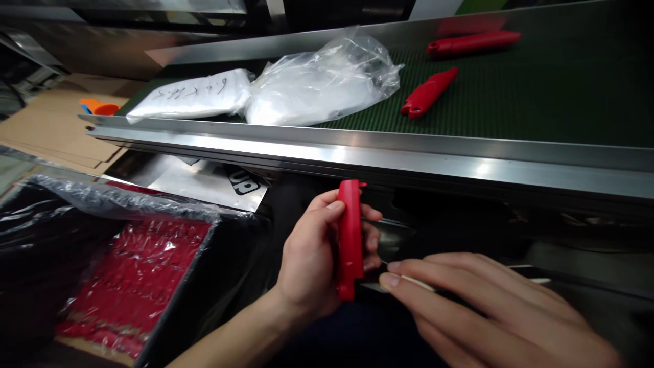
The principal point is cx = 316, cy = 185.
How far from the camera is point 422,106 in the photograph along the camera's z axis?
0.218 meters

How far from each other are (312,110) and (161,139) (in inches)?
11.92

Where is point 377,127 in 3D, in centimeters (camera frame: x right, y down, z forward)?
(9.3, -11.8, 25.0)

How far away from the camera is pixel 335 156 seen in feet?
0.762

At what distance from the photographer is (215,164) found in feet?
1.880

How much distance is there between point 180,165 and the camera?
59.7 cm

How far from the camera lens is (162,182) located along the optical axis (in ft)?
1.889

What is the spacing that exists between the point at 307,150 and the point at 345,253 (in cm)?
19.0

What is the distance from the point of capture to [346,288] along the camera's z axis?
12.3 cm

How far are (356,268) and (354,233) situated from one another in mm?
33

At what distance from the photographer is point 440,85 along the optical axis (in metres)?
0.229

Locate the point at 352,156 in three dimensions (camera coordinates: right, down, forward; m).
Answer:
(0.049, -0.053, 0.226)

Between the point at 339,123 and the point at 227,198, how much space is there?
0.452 meters

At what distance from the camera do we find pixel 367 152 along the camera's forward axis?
0.223 metres

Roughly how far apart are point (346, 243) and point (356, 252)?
0.012 metres

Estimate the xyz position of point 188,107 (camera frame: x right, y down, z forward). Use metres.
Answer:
(-0.238, -0.190, 0.301)

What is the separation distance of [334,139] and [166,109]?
1.056 feet

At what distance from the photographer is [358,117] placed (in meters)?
0.264
